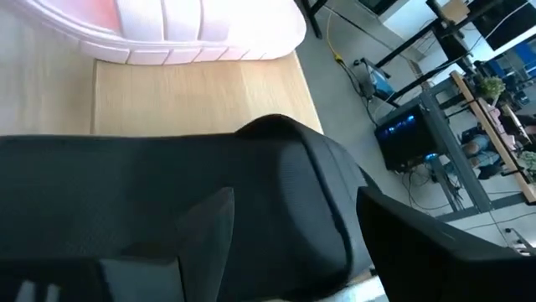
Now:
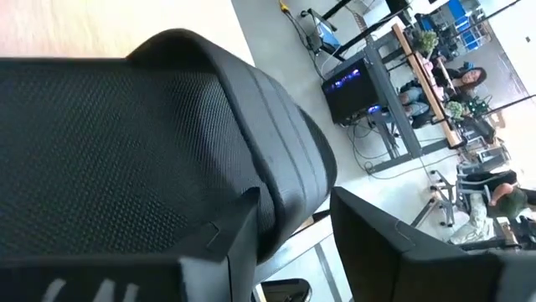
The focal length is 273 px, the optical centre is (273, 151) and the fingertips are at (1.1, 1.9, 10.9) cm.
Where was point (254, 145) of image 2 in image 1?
[333, 203]
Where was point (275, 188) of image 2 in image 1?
[347, 237]
